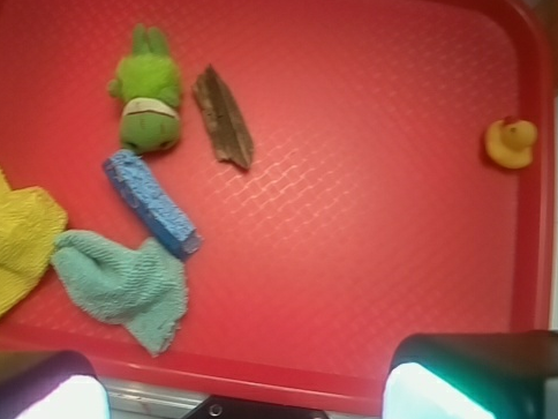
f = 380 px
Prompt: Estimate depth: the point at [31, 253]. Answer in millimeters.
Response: around 205 mm

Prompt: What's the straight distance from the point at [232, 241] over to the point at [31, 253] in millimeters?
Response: around 120 mm

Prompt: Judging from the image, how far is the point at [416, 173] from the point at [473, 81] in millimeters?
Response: around 80 mm

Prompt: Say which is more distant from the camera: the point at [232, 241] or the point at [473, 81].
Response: the point at [473, 81]

